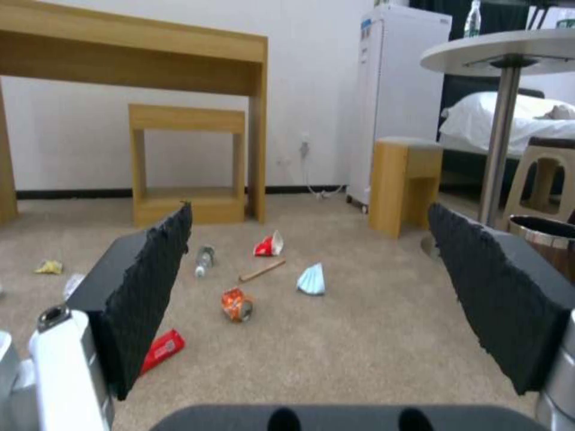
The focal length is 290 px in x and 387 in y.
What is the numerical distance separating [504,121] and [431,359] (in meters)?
0.948

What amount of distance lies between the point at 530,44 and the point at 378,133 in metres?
0.919

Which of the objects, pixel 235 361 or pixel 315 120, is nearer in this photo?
pixel 235 361

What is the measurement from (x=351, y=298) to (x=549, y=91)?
353.0cm

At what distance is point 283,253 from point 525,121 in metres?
1.958

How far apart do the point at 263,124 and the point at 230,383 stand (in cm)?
108.7

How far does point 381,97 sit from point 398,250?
79.8cm

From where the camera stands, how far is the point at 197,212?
1.546 metres

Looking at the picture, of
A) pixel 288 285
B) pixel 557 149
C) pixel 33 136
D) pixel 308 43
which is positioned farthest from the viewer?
pixel 308 43

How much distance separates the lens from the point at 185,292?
38.42 inches

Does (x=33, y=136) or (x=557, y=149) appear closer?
(x=557, y=149)

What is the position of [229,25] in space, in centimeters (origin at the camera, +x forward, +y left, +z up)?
(199.0, 41.4, 99.2)

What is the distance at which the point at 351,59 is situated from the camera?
230.4cm

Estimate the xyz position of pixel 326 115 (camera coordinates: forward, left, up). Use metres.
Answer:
(2.319, -0.305, 0.607)

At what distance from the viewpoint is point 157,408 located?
1.953 feet

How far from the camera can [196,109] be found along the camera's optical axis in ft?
4.811

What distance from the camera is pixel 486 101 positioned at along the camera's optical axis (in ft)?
7.548

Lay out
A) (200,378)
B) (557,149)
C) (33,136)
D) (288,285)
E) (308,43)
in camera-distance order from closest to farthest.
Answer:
1. (200,378)
2. (288,285)
3. (557,149)
4. (33,136)
5. (308,43)

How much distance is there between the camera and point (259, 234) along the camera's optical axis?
4.910 ft

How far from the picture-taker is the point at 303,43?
2.171m

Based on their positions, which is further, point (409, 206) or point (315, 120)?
point (315, 120)

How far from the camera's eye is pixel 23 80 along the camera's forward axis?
1679 millimetres

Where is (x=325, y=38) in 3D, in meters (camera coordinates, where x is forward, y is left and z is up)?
(2.213, -0.283, 1.029)
